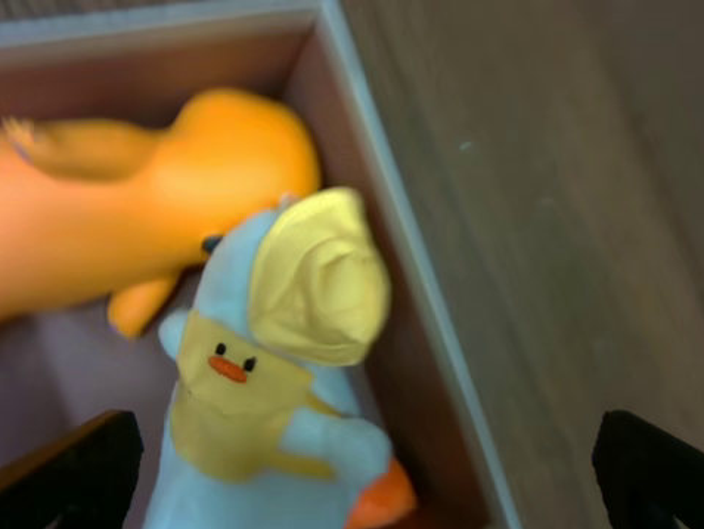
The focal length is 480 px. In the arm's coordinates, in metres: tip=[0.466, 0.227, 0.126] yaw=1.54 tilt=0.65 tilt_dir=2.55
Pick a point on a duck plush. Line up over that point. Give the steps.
Duck plush: at (269, 386)
Going straight down, the gripper lands at: (282, 390)
Offset right in the image: about -0.004 m
Offset up in the image: about 0.002 m
Image right, in the arm's axes = (cos(yaw), sin(yaw)) = (cos(1.54), sin(1.54)) = (0.031, 1.000)
Image up, in the arm's axes = (-sin(yaw), cos(yaw)) = (-1.000, 0.031)
Move = offset right * image right + offset up * image up = -0.004 * (0.031, 1.000) + 0.002 * (-1.000, 0.031) = (-0.002, -0.004) m
Goal = tip + move = (0.466, 0.227) + (-0.002, -0.004) = (0.464, 0.223) m
Length of the move = sqrt((-0.002)^2 + (-0.004)^2) = 0.004 m
Already lined up (within 0.02 m)? 0.004 < 0.02, so yes
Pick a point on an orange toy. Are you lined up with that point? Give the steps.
Orange toy: at (86, 178)
Going straight down, the gripper lands at: (282, 390)
Offset right in the image: about -0.062 m
Offset up in the image: about 0.065 m
Image right, in the arm's axes = (cos(yaw), sin(yaw)) = (cos(1.54), sin(1.54)) = (0.031, 1.000)
Image up, in the arm's axes = (-sin(yaw), cos(yaw)) = (-1.000, 0.031)
Move = offset right * image right + offset up * image up = -0.062 * (0.031, 1.000) + 0.065 * (-1.000, 0.031) = (-0.067, -0.060) m
Goal = tip + move = (0.466, 0.227) + (-0.067, -0.060) = (0.399, 0.167) m
Length of the move = sqrt((-0.067)^2 + (-0.060)^2) = 0.090 m
Lined up (within 0.02 m)? 0.090 >= 0.02, so no
